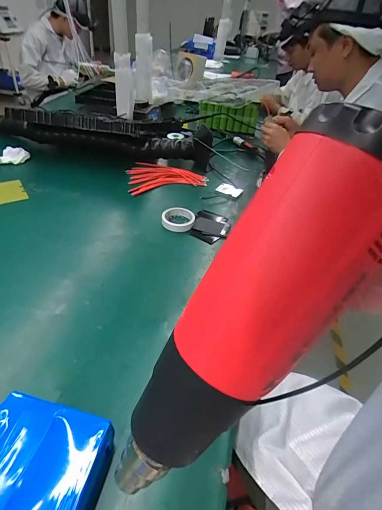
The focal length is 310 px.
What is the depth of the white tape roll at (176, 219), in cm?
88.7
